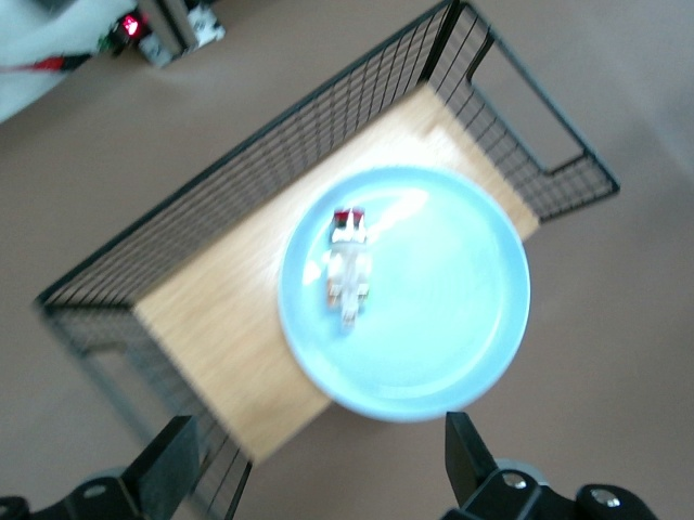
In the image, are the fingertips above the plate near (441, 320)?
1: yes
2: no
2
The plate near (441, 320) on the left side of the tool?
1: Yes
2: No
2
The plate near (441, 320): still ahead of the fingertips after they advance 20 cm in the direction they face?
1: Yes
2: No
2
